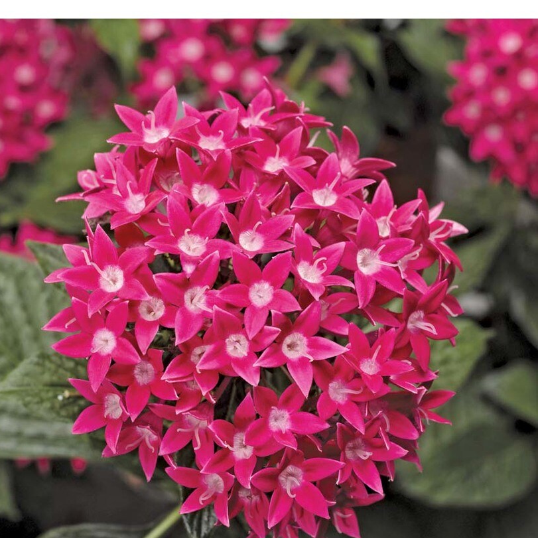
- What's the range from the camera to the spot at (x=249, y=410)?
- ~0.192 m
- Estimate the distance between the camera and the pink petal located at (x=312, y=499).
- ~0.195 m
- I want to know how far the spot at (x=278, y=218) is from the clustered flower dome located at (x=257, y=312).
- ~0.018 m
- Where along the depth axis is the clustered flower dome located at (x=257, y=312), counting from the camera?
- ~0.189 m
